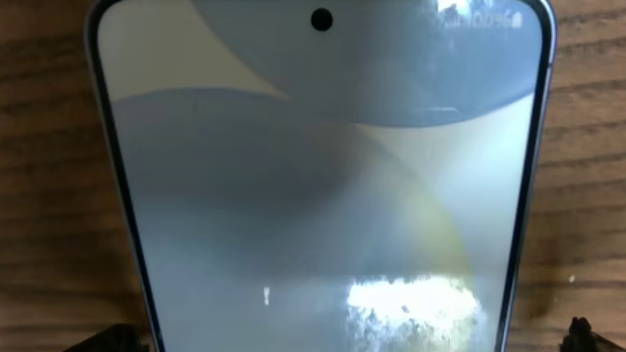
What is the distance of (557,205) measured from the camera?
89 mm

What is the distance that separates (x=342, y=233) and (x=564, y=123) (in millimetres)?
49

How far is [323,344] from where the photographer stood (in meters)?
0.096

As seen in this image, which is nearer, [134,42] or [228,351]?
[134,42]

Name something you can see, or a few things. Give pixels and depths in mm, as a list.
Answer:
- pale blue screen [331, 220]: 85 mm

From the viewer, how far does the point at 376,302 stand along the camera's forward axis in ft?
0.298

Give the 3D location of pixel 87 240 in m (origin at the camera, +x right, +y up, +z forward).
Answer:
(-0.047, -0.014, 0.096)

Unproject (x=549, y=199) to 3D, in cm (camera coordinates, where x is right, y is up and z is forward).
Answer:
(5.0, -0.5, 8.8)

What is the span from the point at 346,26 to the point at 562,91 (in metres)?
0.044

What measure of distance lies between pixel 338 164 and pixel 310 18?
0.083ft

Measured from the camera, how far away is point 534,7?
69 millimetres

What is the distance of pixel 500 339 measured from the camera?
3.69 inches

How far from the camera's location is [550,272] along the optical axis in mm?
95

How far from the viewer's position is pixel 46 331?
10.6 centimetres

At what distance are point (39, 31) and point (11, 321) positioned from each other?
0.066 meters

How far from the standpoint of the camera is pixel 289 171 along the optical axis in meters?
0.082

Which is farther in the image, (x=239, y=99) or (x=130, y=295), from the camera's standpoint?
(x=130, y=295)

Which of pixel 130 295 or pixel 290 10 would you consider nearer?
pixel 290 10
